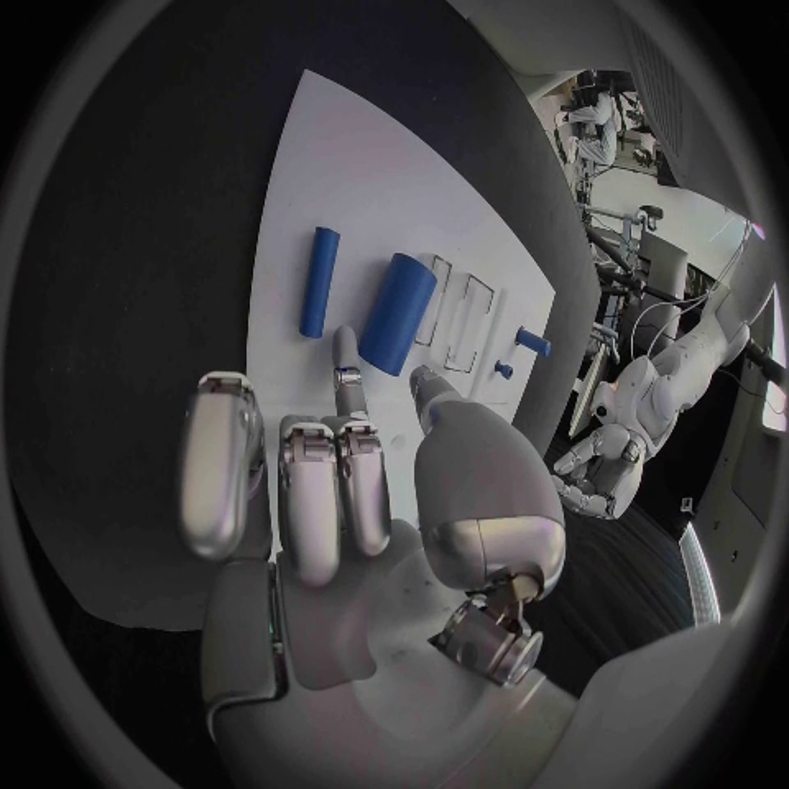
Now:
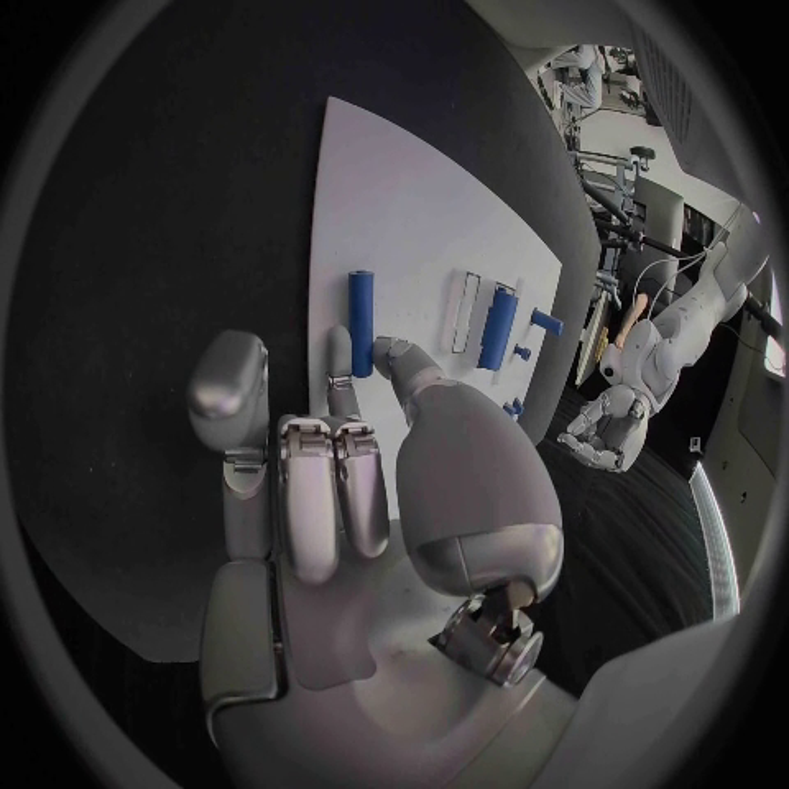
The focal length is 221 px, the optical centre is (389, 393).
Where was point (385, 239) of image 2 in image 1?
[348, 205]
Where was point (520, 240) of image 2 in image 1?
[506, 248]
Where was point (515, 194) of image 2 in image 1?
[502, 201]
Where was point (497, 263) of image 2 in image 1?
[476, 263]
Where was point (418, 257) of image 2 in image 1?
[383, 231]
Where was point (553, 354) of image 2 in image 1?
[543, 390]
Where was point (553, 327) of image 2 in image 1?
[540, 348]
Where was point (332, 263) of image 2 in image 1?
[291, 217]
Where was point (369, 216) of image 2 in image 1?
[333, 180]
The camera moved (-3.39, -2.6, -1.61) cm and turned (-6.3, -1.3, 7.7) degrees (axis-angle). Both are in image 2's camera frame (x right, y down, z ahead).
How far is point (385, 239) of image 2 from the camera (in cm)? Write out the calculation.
Same point in image 1: (348, 205)
Lens distortion: too large to triangulate
Depth by eye ≈ 12.4 cm
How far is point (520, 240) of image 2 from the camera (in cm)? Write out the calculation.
Same point in image 1: (506, 248)
Lens distortion: too large to triangulate
Depth by eye ≈ 19.5 cm
